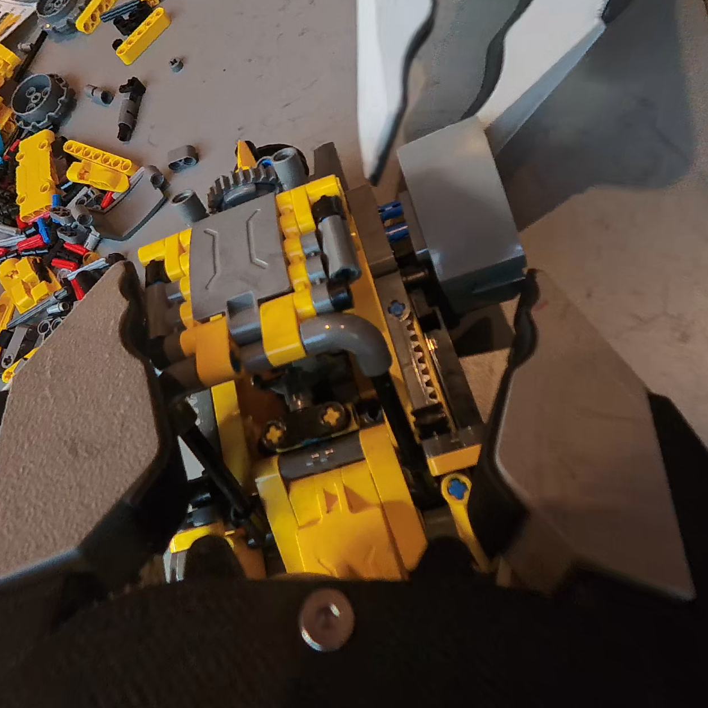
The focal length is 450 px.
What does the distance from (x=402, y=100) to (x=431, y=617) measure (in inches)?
5.06

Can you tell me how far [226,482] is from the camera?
0.12 meters

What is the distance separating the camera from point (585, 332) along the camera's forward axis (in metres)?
0.10

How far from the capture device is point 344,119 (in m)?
0.21

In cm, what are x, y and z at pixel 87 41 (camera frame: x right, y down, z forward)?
(-17.7, -20.8, 27.0)

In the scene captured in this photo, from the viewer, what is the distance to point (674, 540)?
0.219 ft

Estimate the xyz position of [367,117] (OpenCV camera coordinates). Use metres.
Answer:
(0.004, -0.075, 0.135)

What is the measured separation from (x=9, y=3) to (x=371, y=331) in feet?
1.37

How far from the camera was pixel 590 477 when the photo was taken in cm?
7.4

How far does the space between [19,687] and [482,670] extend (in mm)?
46

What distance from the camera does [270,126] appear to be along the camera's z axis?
0.22 meters

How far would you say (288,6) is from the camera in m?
0.23

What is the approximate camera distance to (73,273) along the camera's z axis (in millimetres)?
225

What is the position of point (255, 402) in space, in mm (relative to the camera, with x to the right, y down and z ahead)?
(-29, 13, 132)

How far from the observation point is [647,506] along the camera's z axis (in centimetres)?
7.0
